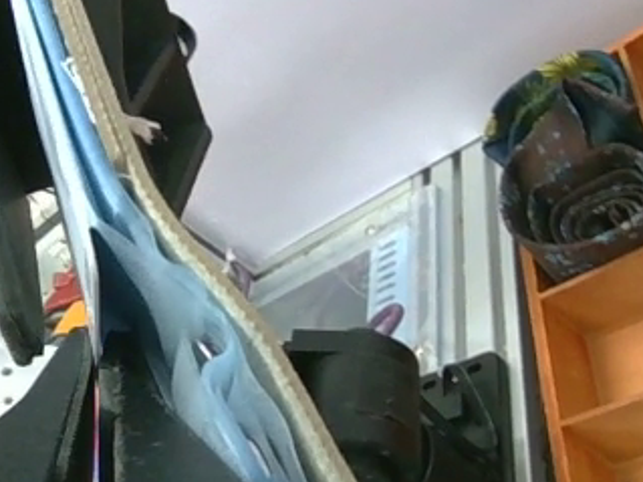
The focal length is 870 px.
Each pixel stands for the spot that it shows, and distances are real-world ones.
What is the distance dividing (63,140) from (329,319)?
0.625 m

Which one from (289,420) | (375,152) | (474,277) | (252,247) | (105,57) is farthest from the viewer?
(252,247)

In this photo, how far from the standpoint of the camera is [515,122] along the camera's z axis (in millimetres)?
609

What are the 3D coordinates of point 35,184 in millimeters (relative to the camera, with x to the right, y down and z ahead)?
(-58, -12, 170)

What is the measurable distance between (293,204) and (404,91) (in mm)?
160

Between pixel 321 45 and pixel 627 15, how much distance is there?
0.677 ft

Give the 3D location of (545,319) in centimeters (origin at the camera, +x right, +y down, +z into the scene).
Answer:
(12.0, 4.3, 51.4)

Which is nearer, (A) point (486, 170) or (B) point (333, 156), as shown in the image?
(A) point (486, 170)

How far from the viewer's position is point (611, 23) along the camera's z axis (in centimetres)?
64.2

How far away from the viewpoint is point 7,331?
0.469 feet

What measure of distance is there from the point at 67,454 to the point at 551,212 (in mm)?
497

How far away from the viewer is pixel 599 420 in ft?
1.505

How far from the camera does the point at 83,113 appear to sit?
0.370 ft

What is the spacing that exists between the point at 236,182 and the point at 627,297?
14.73 inches

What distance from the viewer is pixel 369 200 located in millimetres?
788

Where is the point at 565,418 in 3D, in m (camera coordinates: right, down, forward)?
(0.120, 0.090, 0.474)

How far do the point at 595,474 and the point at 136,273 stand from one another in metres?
0.402

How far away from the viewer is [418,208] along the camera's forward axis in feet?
2.405

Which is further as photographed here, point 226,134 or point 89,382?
point 226,134

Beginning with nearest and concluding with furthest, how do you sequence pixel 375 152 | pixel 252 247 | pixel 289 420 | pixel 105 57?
pixel 289 420
pixel 105 57
pixel 375 152
pixel 252 247

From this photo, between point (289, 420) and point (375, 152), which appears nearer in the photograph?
point (289, 420)

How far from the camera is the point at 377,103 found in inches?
27.93

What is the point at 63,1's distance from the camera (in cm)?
11.5
